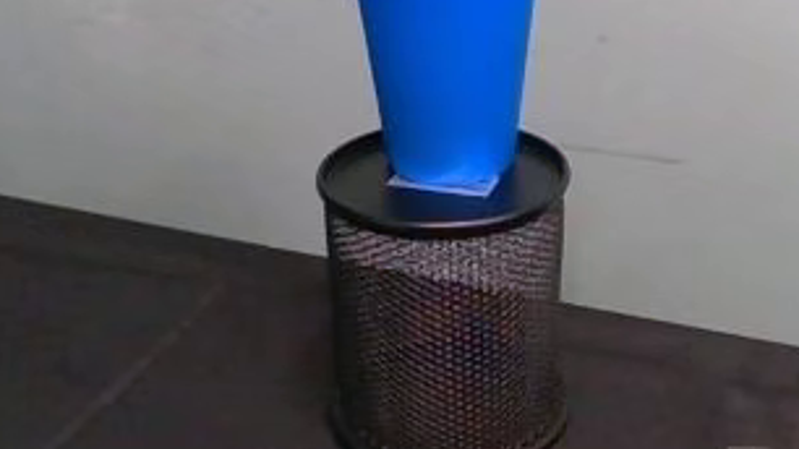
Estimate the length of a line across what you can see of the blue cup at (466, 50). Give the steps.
True size ≈ 5.0 cm
Opposite edges: (369, 50), (528, 50)
Size in the image = 528 − 369 = 159 px
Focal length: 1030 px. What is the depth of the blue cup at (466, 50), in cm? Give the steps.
Distance = focal length × true size / size in the image = 1030 × 5.0 / 159 = 32.4 cm
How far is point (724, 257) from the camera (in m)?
0.70
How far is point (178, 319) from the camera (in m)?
0.44
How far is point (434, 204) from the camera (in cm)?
32.3
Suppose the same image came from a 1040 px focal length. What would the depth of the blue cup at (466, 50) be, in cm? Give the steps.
Distance = focal length × true size / size in the image = 1040 × 5.0 / 159 = 32.7 cm
